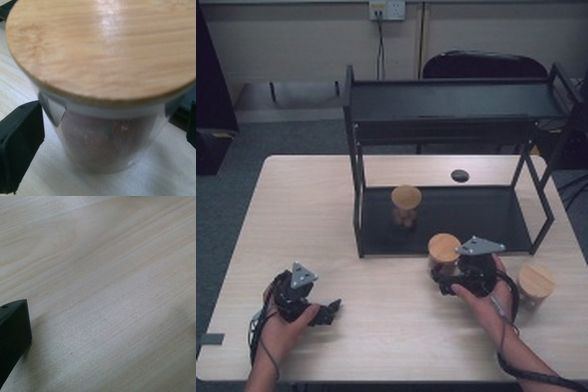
depth of the round bamboo lid near (112, 46)
50mm
Tell me the distance from the viewpoint to the spot at pixel (7, 53).
174mm
What's the distance from my viewpoint to the spot at pixel (64, 151)?
120mm
How much distance separates the camera from the spot at pixel (166, 87)?
43mm
In this picture, how far from the camera is the spot at pixel (35, 144)?
87mm
Depth difference? the spot at pixel (6, 87) vs. the spot at pixel (60, 145).
28mm
Give me the depth of the spot at pixel (157, 183).
109mm
